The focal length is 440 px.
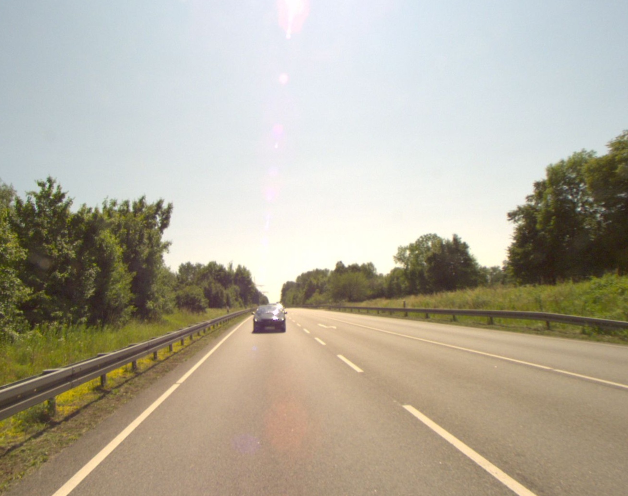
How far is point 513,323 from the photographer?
73.1ft

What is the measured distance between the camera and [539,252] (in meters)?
39.7

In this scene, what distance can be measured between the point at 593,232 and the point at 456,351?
1051 inches

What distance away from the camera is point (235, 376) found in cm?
942

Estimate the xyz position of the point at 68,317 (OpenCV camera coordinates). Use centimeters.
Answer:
(-841, 231, 1374)

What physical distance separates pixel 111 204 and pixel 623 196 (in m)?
32.8

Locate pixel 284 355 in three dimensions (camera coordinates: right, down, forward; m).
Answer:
(-0.97, 3.25, 12.80)

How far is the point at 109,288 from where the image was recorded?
1648 cm

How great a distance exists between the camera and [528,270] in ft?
137

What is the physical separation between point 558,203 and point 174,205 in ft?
96.9

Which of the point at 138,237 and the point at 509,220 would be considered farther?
the point at 509,220

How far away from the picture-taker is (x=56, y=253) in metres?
14.3

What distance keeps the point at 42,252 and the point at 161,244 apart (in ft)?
30.0

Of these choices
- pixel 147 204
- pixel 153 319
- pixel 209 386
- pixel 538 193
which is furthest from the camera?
pixel 538 193

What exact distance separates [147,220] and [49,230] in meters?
9.35

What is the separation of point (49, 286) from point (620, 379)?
1504 centimetres

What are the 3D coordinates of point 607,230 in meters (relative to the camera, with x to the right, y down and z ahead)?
(19.22, -0.85, 32.63)

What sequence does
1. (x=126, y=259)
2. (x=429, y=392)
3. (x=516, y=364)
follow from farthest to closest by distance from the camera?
(x=126, y=259), (x=516, y=364), (x=429, y=392)

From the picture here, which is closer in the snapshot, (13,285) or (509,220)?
(13,285)

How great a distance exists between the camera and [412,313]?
3623 centimetres

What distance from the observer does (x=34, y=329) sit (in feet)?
41.1

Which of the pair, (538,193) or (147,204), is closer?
(147,204)

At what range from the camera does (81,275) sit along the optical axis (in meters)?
14.8
